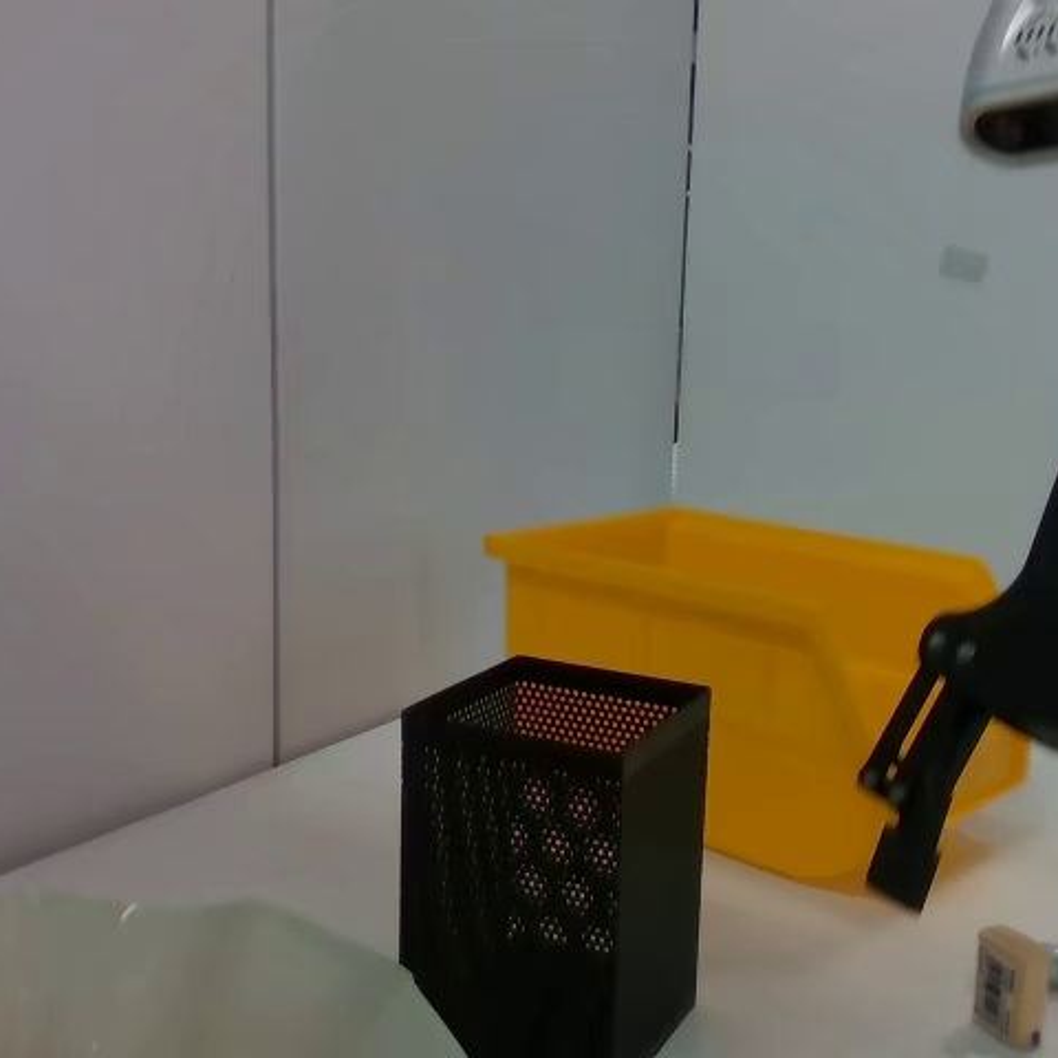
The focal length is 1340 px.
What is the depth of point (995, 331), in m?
0.874
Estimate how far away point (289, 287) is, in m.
0.612
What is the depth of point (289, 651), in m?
0.646
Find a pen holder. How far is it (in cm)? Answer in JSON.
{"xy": [552, 860], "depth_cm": 38.0}
